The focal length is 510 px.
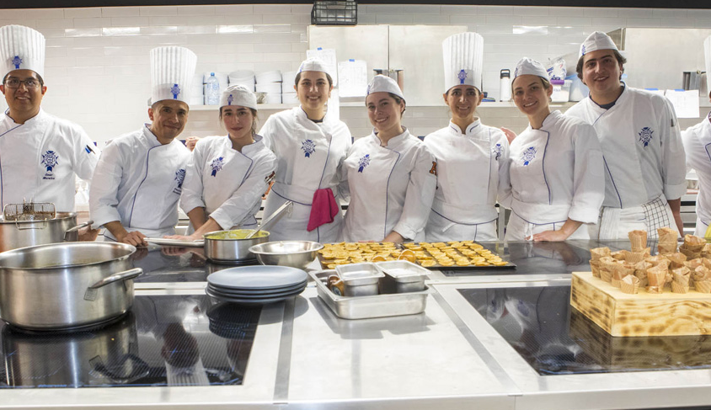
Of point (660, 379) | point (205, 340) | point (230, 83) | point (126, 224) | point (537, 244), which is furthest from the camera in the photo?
point (230, 83)

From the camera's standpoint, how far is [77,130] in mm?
3043

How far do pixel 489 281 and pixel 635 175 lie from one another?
1687 mm

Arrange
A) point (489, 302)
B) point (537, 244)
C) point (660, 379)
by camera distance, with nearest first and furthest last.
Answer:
point (660, 379) → point (489, 302) → point (537, 244)

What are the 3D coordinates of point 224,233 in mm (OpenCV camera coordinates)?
(-484, 106, 1862)

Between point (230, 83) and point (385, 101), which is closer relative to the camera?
point (385, 101)

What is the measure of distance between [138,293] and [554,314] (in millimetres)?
1105

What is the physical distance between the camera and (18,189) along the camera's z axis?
2910 millimetres

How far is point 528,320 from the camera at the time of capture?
1185 millimetres

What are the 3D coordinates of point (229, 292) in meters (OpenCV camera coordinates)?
(-0.31, 0.22, 1.24)

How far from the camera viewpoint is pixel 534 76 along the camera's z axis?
2.69 m

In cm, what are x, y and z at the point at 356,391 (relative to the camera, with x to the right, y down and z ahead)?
(0, 32, 85)

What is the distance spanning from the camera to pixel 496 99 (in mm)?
5146

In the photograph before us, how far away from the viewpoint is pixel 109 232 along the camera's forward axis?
271 centimetres

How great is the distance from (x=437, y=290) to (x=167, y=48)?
2245 mm

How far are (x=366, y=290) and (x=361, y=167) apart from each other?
182 cm

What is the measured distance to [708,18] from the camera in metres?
5.18

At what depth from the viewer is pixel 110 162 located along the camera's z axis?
259cm

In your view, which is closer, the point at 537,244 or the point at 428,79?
the point at 537,244

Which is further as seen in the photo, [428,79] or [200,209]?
[428,79]

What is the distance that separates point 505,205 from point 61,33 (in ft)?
14.5

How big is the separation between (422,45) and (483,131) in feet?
6.41

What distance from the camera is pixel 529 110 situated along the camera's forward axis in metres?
2.73
